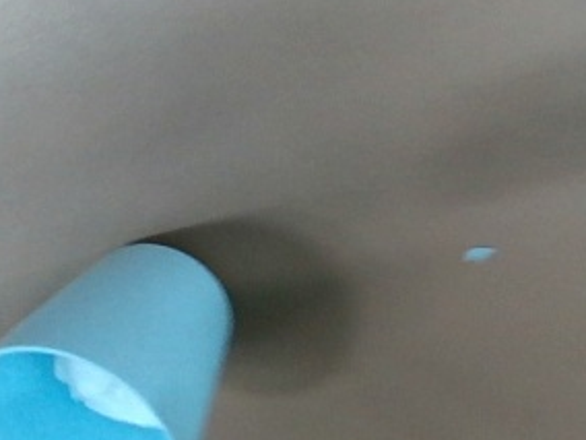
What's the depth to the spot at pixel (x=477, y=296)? Around 28.2 cm.
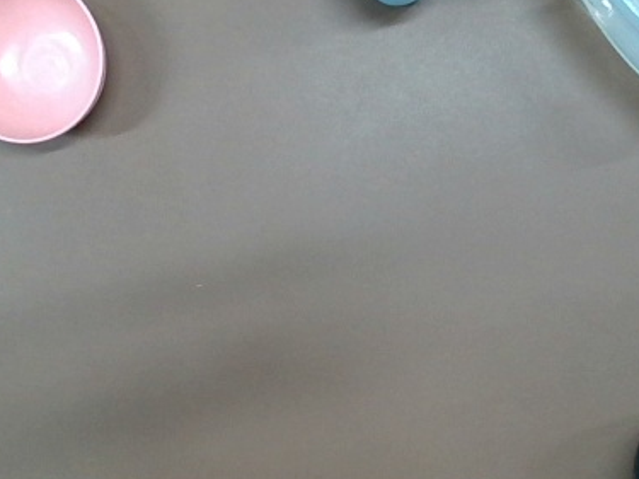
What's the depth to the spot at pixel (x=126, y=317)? Around 60.2 cm.
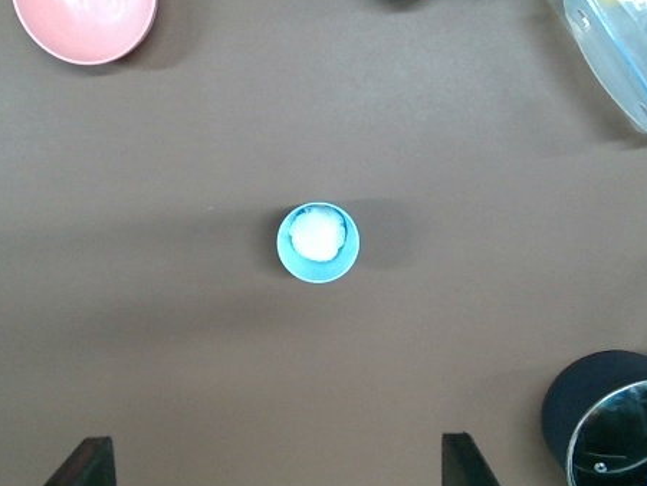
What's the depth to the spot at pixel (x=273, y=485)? Around 66.3 cm.
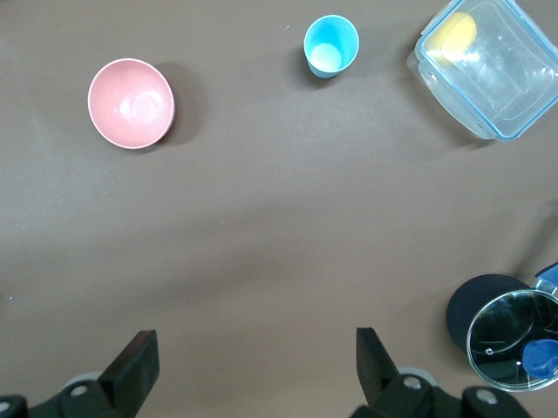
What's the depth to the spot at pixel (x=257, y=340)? Around 62.9 cm.
